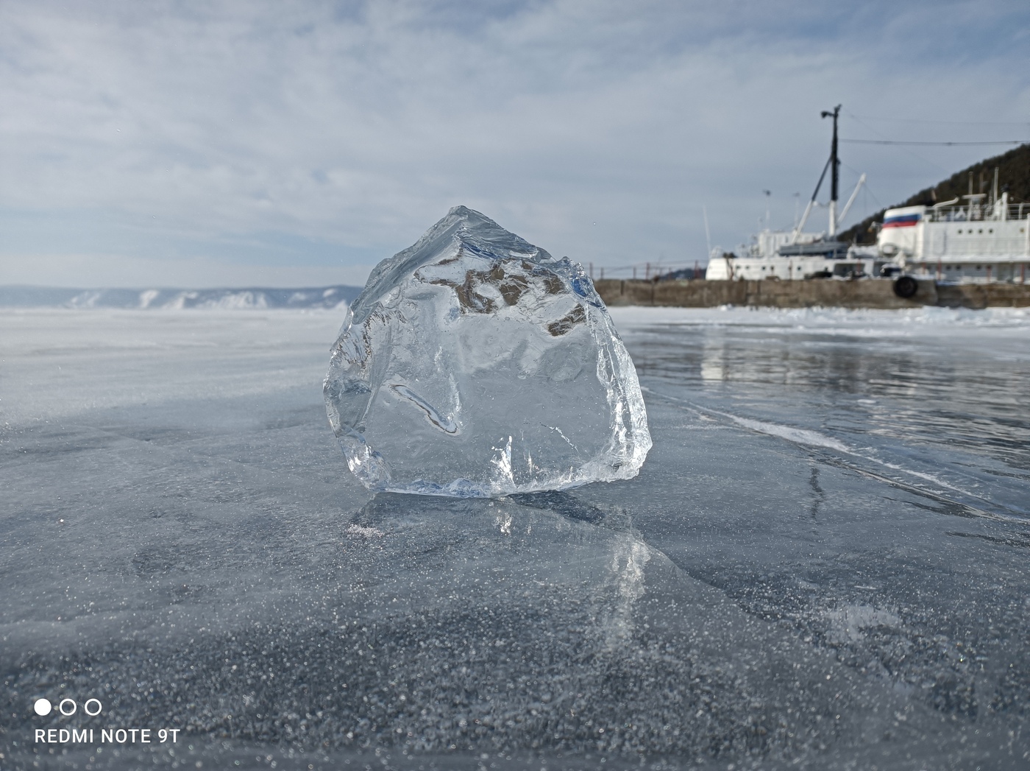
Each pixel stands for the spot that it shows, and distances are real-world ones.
The point at x=519, y=459 and the point at x=560, y=351 are 9.8 cm apart.
The depth of the transparent ice chunk at x=482, y=370 is 70.4 cm.
The camera is separated from the point at x=560, y=351 by 70.5 cm.
From the lens, the point at x=401, y=477 is about 70.7 cm away.
Along the camera's viewing axis, the point at x=519, y=459 is 70.4 cm out.
The camera depth at the point at x=552, y=325 is 70.6 cm.
